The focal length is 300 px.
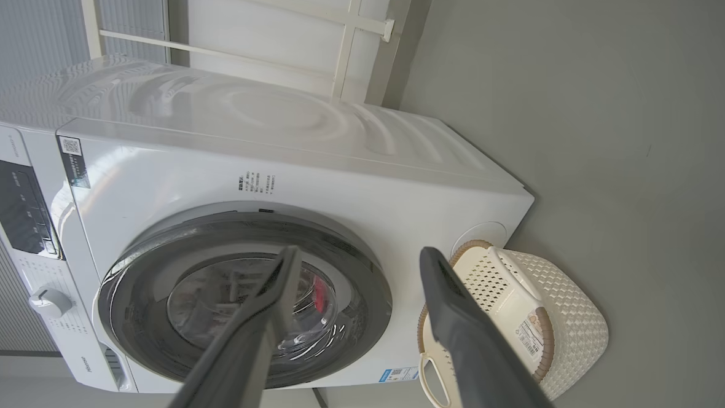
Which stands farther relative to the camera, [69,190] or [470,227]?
[470,227]

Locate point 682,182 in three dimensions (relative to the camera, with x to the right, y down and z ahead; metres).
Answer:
(0.383, -0.026, 0.360)

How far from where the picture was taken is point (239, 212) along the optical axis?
418 millimetres

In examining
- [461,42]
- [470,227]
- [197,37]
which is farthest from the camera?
[197,37]

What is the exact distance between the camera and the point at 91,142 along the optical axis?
355mm

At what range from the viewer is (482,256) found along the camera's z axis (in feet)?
1.694

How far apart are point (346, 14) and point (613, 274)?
124.9 centimetres

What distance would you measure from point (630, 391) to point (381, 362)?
429mm

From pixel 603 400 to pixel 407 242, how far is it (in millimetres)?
354

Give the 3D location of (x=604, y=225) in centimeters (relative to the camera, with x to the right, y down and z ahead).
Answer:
(35.5, 3.1, 44.6)

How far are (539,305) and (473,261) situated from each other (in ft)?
0.473

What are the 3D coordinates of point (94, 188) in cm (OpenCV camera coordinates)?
(-34.8, -2.1, 37.3)

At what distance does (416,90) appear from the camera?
119.6cm

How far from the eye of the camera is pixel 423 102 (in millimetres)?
1127

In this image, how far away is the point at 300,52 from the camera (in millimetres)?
1294

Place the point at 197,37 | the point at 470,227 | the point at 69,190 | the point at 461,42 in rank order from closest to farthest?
the point at 69,190 → the point at 470,227 → the point at 461,42 → the point at 197,37

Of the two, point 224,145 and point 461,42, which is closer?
point 224,145

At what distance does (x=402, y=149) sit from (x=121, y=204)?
465mm

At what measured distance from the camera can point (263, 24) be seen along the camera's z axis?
123.4 centimetres

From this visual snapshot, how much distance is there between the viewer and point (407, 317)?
589mm

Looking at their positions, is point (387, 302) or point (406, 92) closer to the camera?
point (387, 302)

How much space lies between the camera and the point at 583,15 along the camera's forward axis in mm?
531

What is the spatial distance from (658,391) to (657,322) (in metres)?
0.081
